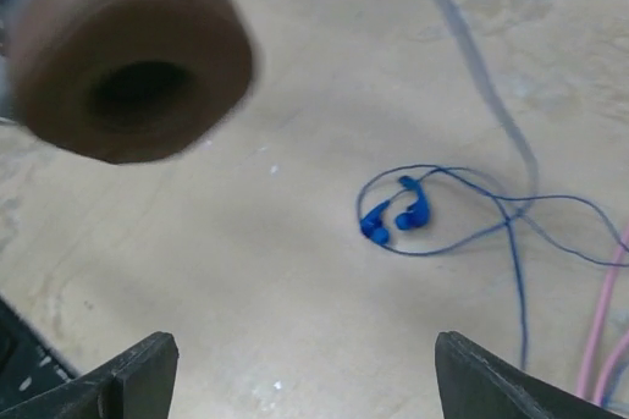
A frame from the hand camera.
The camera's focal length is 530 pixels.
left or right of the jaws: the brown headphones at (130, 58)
left
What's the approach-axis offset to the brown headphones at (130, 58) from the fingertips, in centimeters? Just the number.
6.9
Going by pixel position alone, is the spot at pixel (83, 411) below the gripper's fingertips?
yes
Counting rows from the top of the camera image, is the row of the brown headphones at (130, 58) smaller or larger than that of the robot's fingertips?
smaller
